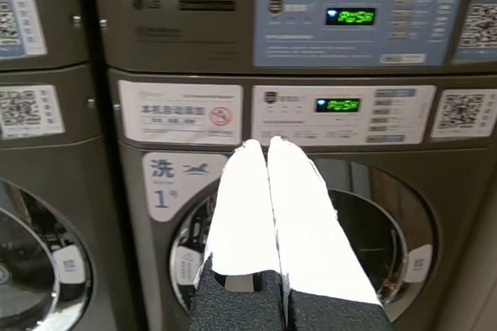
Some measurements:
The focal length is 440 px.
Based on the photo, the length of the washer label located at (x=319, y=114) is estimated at 11.0 inches.
